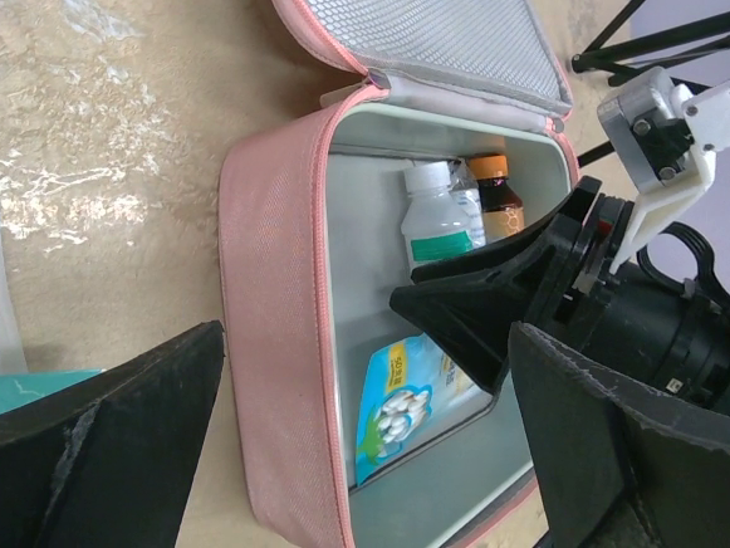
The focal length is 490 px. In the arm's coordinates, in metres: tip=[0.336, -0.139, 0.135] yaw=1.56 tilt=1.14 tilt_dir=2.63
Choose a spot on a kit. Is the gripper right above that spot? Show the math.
Kit: pixel (435, 25)
Spot straight below the gripper: (185, 316)
Offset right in the image ≈ 0.096 m
Offset up in the image ≈ 0.155 m
Image right, in the arm's axes = (cos(yaw), sin(yaw)) = (cos(1.56), sin(1.56)) = (0.011, 1.000)
Image up, in the arm's axes = (-sin(yaw), cos(yaw)) = (-1.000, 0.011)
Move = offset right × image right + offset up × image up = 0.096 × (0.011, 1.000) + 0.155 × (-1.000, 0.011) = (-0.154, 0.098) m
Target = tip + move = (0.336, -0.139) + (-0.154, 0.098) = (0.182, -0.041) m
Distance to move = √((-0.154)² + 0.098²) = 0.183 m
Lined up (within 0.02 m)? 0.183 ≥ 0.02, so no
